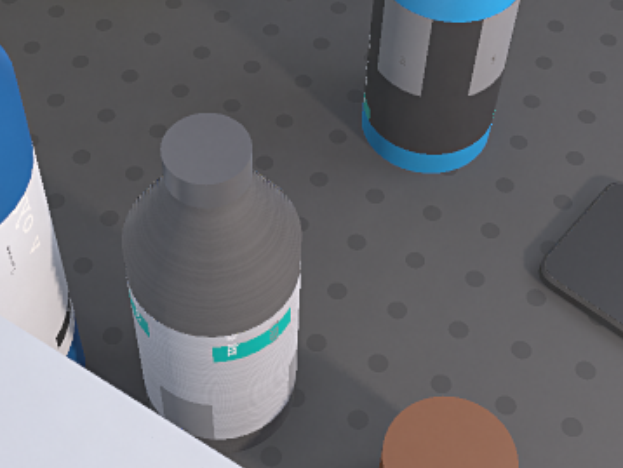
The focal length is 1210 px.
depth offset point (284, 367) relative to point (13, 173):
9.3 cm
line length point (239, 390) to point (505, 401):
12.9 cm
viewer distance to point (221, 390):
46.3 cm
point (200, 388) depth from viewpoint:
46.2 cm
estimated depth of point (239, 390):
46.6 cm
viewer distance to point (472, 430):
46.9 cm
Distance (point (472, 430), point (284, 367)):
7.6 cm
